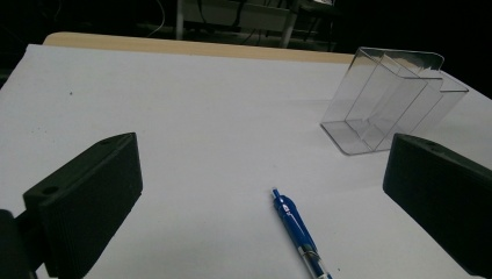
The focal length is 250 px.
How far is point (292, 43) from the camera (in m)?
1.962
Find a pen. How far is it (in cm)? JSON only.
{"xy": [298, 231], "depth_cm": 19.4}
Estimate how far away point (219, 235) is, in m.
0.186
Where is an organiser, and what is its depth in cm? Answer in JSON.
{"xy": [389, 105], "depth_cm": 24.3}
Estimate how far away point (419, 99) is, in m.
0.253
